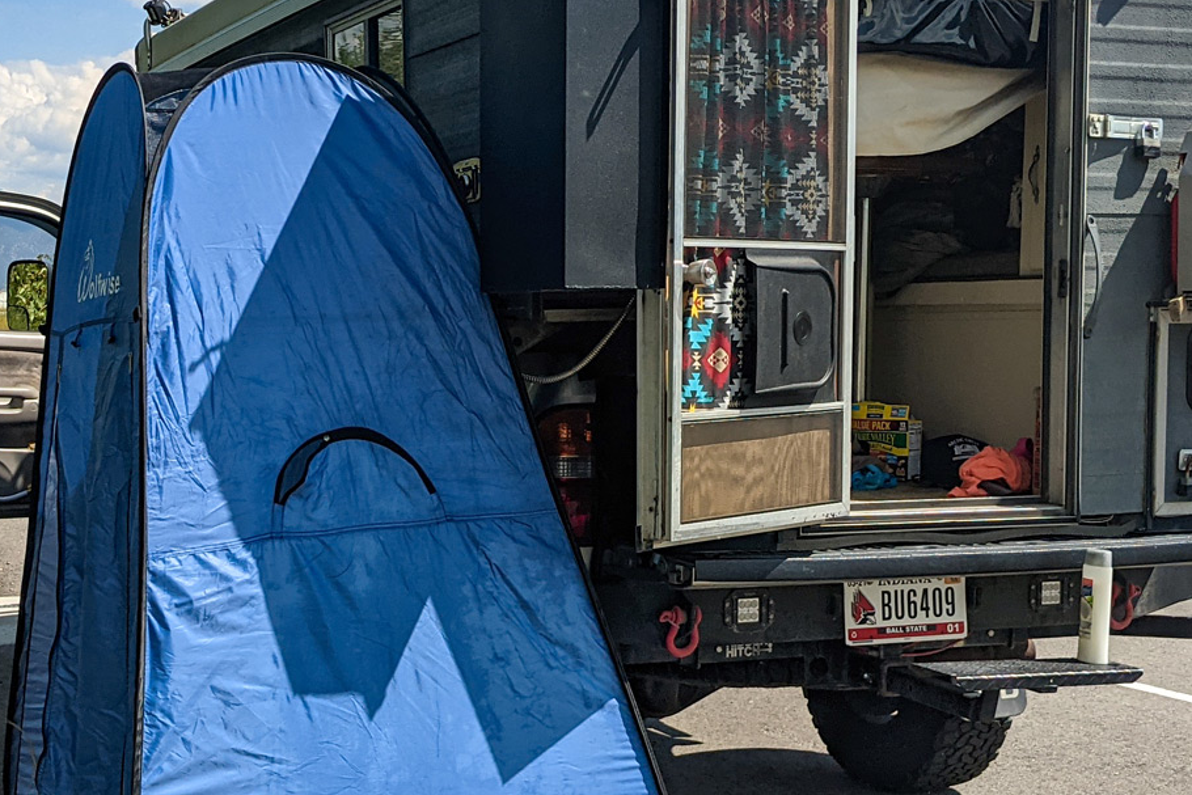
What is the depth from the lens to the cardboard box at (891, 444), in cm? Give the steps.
Opposite edges: (887, 403), (887, 486)
Actual span across the line of sight: about 33.8 cm
Apparent span = 486 - 403 = 83 px
Focal length: about 1590 px
Distance = focal length * actual span / apparent span = 1590 * 33.8 / 83 = 647.5 cm
